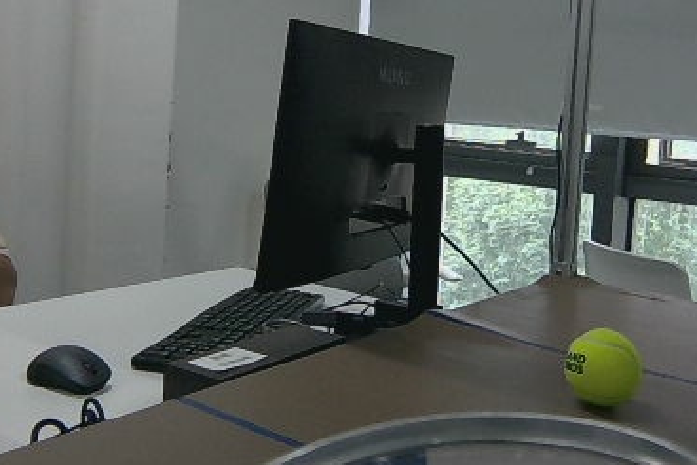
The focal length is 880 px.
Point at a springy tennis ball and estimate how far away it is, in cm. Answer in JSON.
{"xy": [601, 357], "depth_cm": 78.2}
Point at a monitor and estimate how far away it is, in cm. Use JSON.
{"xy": [357, 158], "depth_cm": 115.4}
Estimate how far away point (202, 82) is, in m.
2.416
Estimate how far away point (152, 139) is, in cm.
236.1
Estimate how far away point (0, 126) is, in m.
2.530
